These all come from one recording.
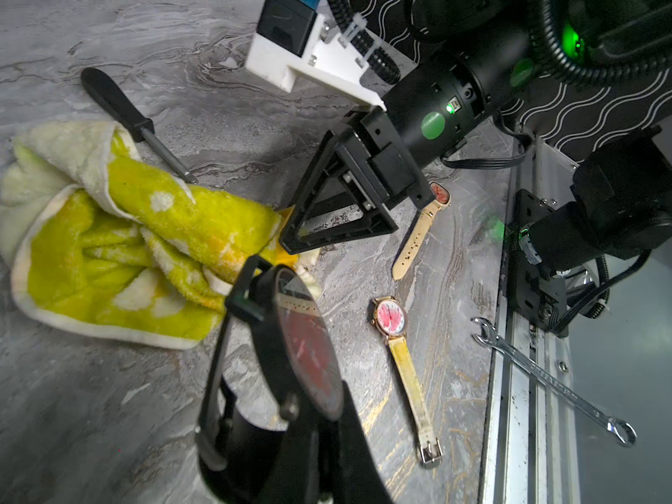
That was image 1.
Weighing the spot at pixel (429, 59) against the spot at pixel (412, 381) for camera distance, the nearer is the spot at pixel (429, 59).
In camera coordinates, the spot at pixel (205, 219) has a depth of 18.2 centimetres.
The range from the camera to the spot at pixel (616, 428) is 28.4 centimetres.
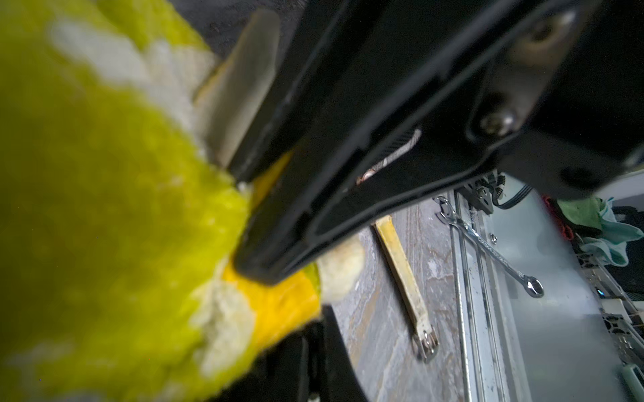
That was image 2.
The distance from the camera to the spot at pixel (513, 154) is 6.9 centimetres.
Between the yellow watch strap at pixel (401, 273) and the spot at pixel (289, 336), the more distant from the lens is the yellow watch strap at pixel (401, 273).
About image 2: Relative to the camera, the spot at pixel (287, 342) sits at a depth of 7.2 centimetres.
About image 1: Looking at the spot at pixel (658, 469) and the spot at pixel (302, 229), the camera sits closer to the spot at pixel (302, 229).
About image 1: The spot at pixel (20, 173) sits 19.0 centimetres from the camera.
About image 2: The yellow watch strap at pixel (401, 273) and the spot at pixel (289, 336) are 9.4 centimetres apart.
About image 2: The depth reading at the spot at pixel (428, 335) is 14.1 centimetres.
